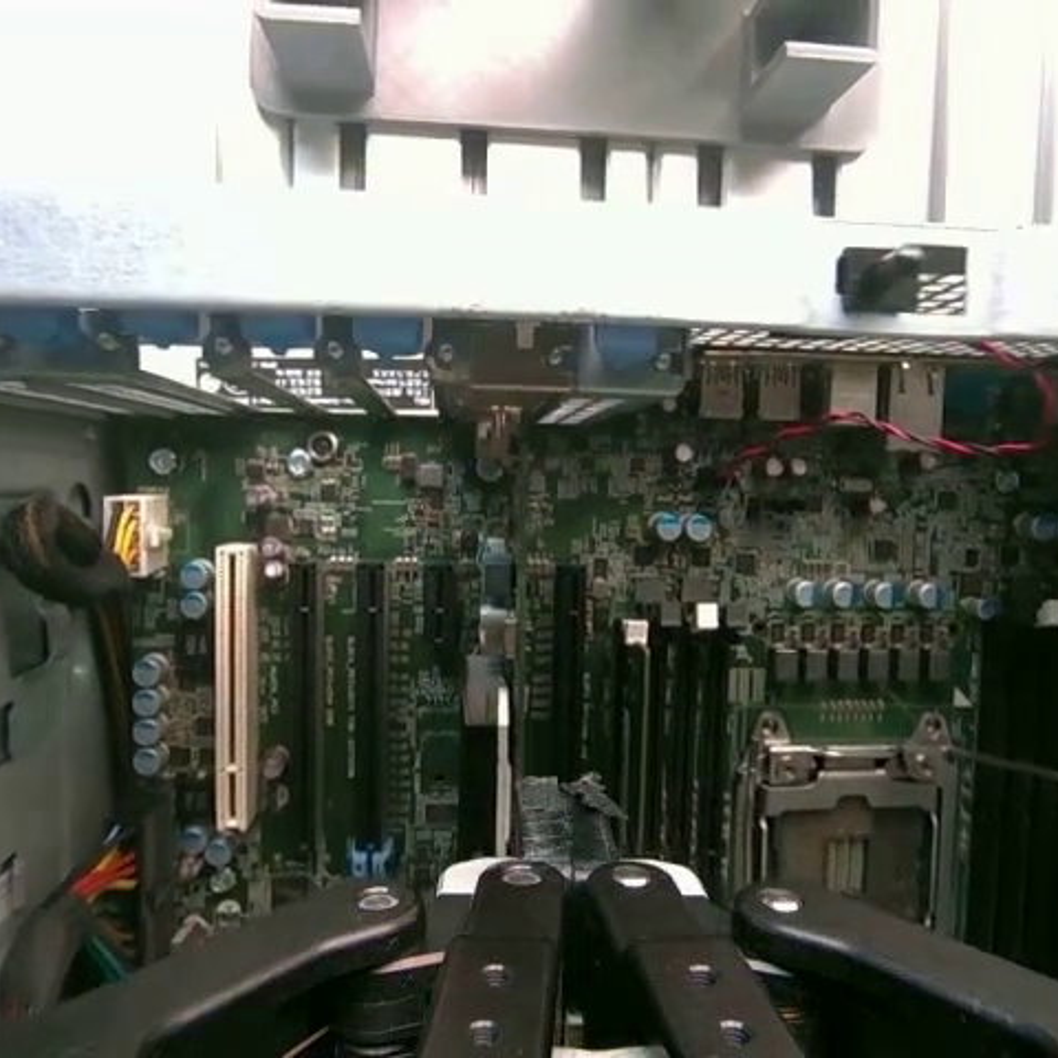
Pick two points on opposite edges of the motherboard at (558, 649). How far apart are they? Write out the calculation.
Physical span ≈ 27.2 cm
Opposite edges: (135, 658), (979, 641)
Span in the image = √((979 − 135)² + (658 − 641)²) = 844 px
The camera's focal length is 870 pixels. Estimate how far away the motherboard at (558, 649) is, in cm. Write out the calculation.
Distance from the camera = focal length × physical span / span in the image = 870 × 27.2 / 844 = 28.0 cm
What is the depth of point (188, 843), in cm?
26.6
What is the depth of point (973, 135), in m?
0.30
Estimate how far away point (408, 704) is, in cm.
27.5
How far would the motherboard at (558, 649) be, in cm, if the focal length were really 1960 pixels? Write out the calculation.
Distance from the camera = focal length × physical span / span in the image = 1960 × 27.2 / 844 = 63.2 cm
